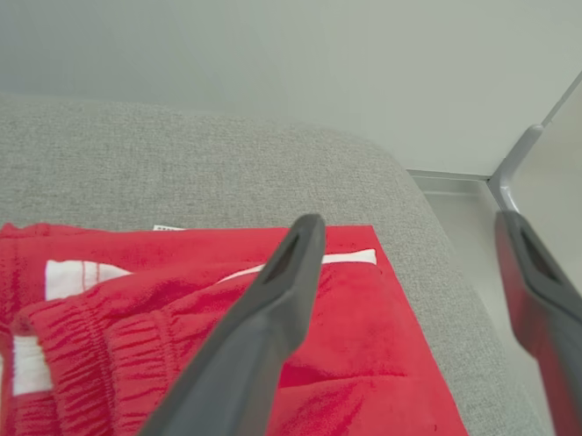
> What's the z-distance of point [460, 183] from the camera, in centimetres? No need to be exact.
97 cm
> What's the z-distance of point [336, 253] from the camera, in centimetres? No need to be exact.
28 cm
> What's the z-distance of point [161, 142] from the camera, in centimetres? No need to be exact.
34 cm
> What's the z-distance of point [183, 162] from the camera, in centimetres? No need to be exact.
33 cm
